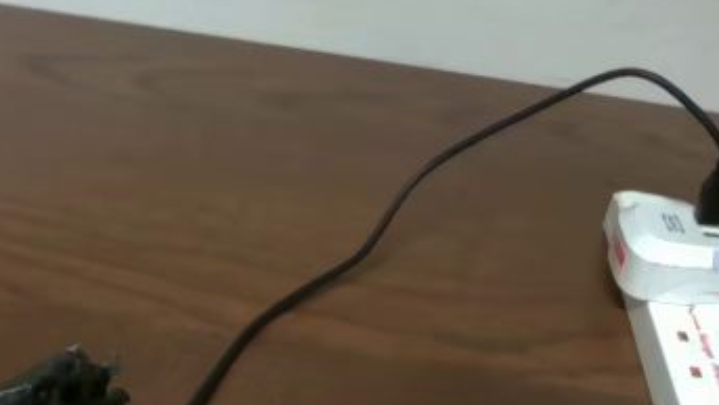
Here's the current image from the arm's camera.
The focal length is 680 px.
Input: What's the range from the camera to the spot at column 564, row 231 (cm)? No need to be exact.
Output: Around 41 centimeters
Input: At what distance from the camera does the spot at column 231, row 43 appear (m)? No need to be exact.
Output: Around 0.62 meters
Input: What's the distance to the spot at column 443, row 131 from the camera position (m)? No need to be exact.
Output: Around 0.51 meters
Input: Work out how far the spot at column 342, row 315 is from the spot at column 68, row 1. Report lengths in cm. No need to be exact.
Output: Around 45 centimeters
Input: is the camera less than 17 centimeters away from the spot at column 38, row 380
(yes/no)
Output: Yes
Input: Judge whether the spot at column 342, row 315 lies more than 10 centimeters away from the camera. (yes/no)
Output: Yes
